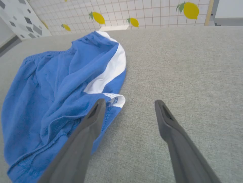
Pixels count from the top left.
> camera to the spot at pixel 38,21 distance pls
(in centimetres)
108.7 centimeters.
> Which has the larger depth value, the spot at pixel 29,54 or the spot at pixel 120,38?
The spot at pixel 29,54.
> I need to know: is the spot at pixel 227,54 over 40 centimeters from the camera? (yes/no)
No.
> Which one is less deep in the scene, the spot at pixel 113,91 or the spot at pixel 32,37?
The spot at pixel 113,91.
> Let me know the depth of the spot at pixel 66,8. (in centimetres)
89.9 centimeters.
